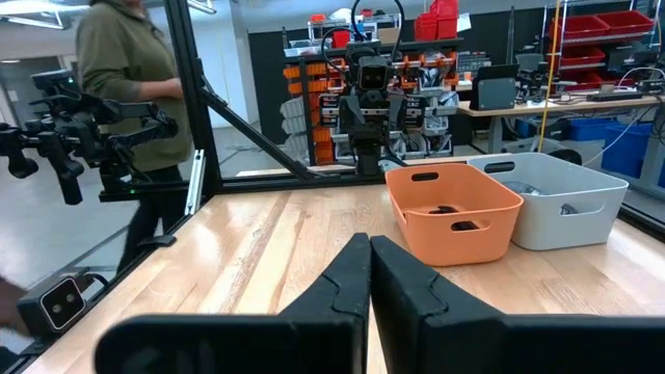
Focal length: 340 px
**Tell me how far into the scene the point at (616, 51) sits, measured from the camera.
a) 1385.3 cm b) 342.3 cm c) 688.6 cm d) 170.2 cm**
b)

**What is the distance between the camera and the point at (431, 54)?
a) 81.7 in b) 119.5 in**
a)

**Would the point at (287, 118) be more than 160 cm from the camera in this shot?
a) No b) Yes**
b)

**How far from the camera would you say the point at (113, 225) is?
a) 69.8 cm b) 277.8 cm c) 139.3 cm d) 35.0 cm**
b)

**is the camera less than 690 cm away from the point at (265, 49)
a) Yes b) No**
a)

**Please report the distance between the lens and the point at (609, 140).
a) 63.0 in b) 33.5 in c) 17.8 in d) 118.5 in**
d)

